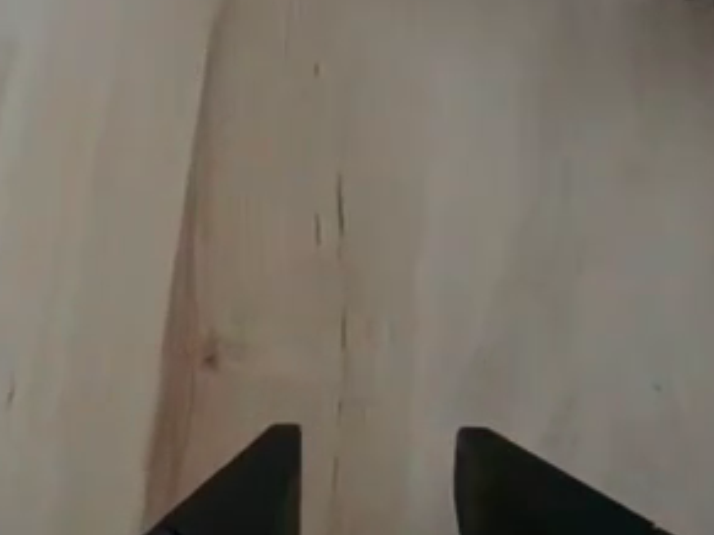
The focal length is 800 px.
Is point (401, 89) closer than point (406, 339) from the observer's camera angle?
No

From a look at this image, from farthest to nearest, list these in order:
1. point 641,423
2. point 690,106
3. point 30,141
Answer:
1. point 30,141
2. point 690,106
3. point 641,423

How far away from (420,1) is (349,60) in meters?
0.019

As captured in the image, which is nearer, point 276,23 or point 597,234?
point 597,234

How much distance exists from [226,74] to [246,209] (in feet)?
0.108

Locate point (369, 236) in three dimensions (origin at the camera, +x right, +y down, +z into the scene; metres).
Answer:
(0.002, -0.005, 0.148)

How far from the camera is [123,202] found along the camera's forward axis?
0.160 meters

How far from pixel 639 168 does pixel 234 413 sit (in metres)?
0.084

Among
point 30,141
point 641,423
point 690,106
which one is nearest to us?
point 641,423

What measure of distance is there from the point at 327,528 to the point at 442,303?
0.044 metres

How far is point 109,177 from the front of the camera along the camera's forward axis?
0.533 feet

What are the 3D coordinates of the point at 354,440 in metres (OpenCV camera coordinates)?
(0.000, 0.029, 0.133)

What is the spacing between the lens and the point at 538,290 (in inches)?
5.48

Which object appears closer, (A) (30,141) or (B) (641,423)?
(B) (641,423)

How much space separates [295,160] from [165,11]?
5.1 cm

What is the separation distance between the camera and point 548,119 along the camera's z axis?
0.501 ft

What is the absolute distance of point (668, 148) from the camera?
146 millimetres

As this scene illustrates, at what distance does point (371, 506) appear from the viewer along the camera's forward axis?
0.128 m

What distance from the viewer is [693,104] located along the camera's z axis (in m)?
0.150

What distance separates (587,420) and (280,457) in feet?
0.197

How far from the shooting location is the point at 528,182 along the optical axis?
0.148 meters

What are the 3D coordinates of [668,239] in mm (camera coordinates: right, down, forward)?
(53, -5, 139)

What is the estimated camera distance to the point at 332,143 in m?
0.158
